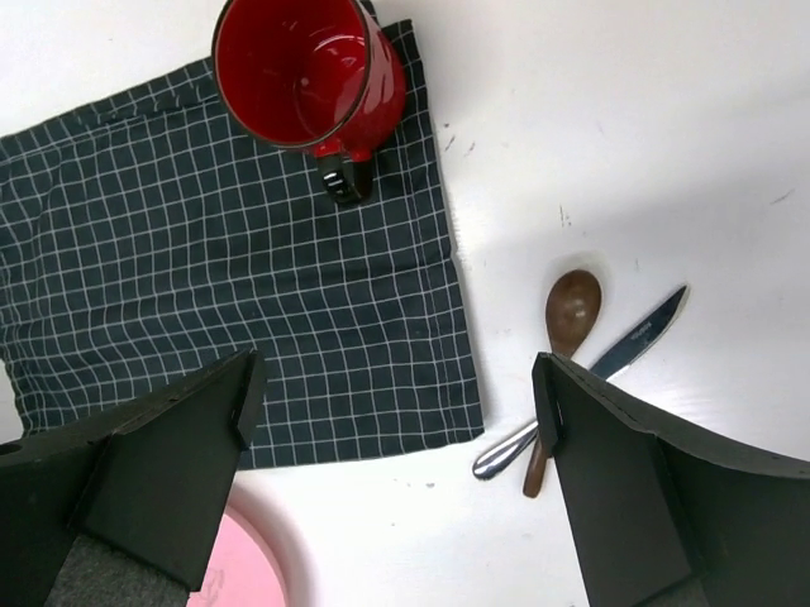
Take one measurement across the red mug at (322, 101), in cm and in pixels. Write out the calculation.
Real size ~ 10.5 cm
Opposite edges: (224, 101), (404, 101)
Apparent size = 404 - 224 = 180 px
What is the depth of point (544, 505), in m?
0.348
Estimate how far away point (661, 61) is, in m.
0.285
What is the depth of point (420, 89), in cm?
31.6
